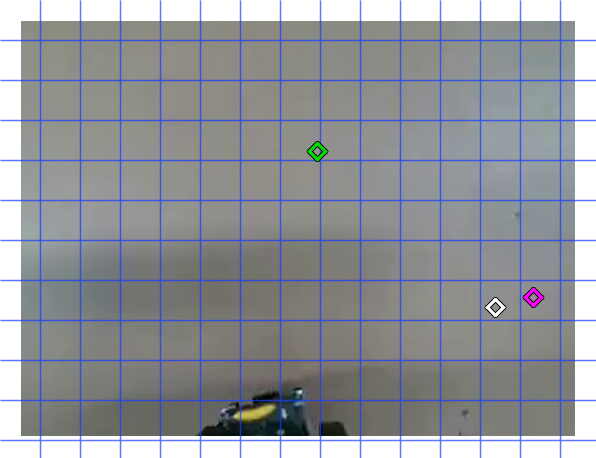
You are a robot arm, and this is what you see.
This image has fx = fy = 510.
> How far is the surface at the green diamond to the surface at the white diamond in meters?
roughly 0.096 m
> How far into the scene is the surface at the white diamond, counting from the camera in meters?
It's roughly 0.203 m from the lens.
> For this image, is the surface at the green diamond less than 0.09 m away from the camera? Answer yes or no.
no
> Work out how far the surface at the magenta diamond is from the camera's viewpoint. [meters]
It's 0.202 m away.
